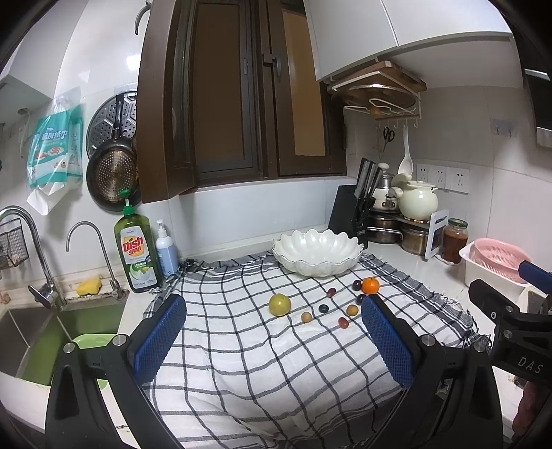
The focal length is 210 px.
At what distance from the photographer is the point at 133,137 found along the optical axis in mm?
481

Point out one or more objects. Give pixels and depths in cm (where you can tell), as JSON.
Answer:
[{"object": "pump bottle", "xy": [166, 253], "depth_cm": 57.1}, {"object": "checked cloth", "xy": [242, 345], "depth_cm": 35.7}, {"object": "sink", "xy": [41, 332]}, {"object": "white scalloped bowl", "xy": [318, 251], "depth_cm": 72.2}, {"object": "dish soap bottle", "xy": [137, 248], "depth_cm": 49.4}, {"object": "green-yellow fruit", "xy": [279, 304], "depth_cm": 42.5}]

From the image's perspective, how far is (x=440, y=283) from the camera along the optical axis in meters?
0.47

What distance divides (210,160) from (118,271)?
1.764 ft

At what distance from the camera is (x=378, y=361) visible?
28.3 centimetres

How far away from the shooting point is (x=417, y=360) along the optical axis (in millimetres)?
55

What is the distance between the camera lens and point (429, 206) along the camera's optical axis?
0.57m

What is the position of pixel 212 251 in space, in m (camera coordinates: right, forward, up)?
(-0.207, 0.699, -0.055)

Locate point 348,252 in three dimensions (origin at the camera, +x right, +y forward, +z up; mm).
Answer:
(247, 663, -58)

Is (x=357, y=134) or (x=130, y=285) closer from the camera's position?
(x=130, y=285)

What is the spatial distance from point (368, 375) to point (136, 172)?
72.3 cm

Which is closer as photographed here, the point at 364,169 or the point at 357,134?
the point at 364,169

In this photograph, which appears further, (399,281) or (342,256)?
(342,256)

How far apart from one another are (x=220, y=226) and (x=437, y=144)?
90.0 centimetres

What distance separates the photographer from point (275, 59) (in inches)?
25.13

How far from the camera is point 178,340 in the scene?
0.36 meters

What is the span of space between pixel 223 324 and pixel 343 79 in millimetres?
852

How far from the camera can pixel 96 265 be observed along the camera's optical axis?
21.41 inches
